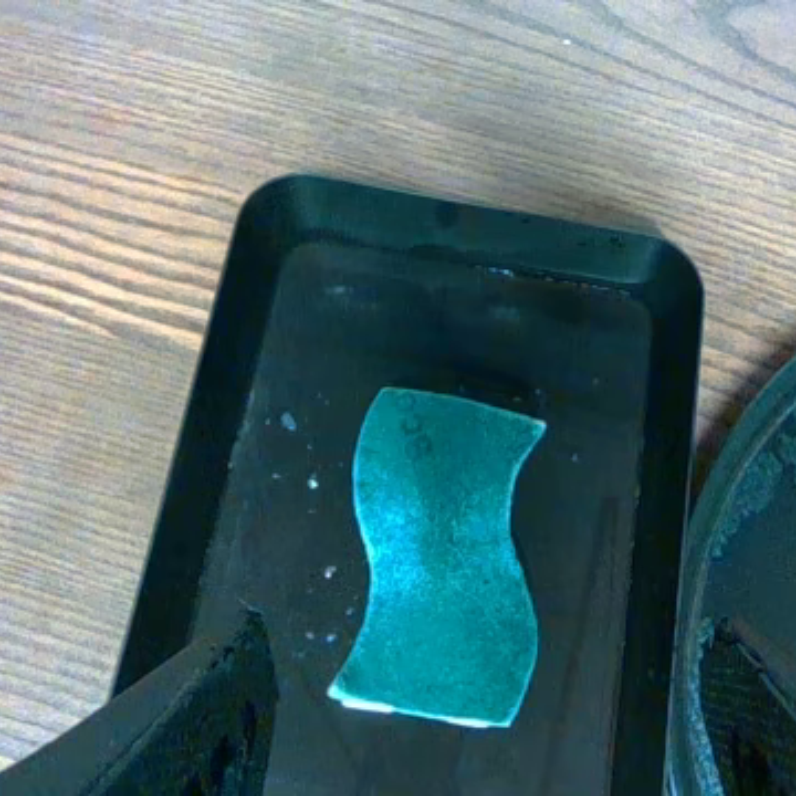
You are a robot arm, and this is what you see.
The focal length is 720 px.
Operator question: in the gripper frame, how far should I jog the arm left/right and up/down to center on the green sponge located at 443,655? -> In the gripper's own frame, pointing the fingers straight at the green sponge located at 443,655 calls for a shift of 1.6 centimetres to the left and 11.8 centimetres down.
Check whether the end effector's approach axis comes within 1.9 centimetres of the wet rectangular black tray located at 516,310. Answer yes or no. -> no
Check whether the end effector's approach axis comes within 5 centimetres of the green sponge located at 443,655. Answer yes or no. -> no
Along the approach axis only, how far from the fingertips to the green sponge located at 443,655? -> Still 11.4 centimetres.
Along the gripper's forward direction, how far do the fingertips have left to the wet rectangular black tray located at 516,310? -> Estimated 23.3 centimetres.
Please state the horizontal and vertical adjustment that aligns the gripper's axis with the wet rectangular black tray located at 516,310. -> It's 1.2 centimetres to the right and 3.3 centimetres down in the gripper's frame.
